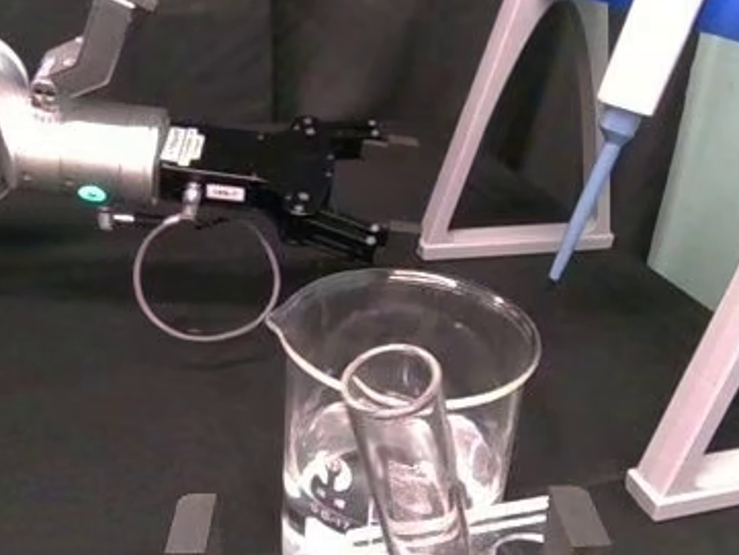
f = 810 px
So how far away from us is pixel [367, 146] in this picture in centimetres? Reply in plain English. It's 50.0 centimeters away.
Determine whether pixel [105, 144] is positioned at a distance of less than 65 centimeters from the camera. Reply YES or NO. YES.
What is the direct line distance between pixel [412, 228] and pixel [723, 392] in centimetres? Reply in plain English. About 34.5 centimeters.
Is pixel [275, 123] further back in the scene than pixel [13, 58]? Reply YES or NO. YES.
Estimate depth: pixel [723, 392]. Measure in centimetres. Reply in plain English. Estimated at 36.6 centimeters.
Please tell me the depth of pixel [297, 252] as seen from the camera. Measure in centimetres. Reply in plain English. Estimated at 60.5 centimeters.
Kindly provide the distance between pixel [105, 144] and pixel [367, 146]. Measure in centimetres. Reply in plain English. I'd say 15.9 centimeters.
Could you tell me how far apart pixel [297, 252] and pixel [13, 58] really are in centimetres? Reply in plain English. That's roughly 23.9 centimeters.
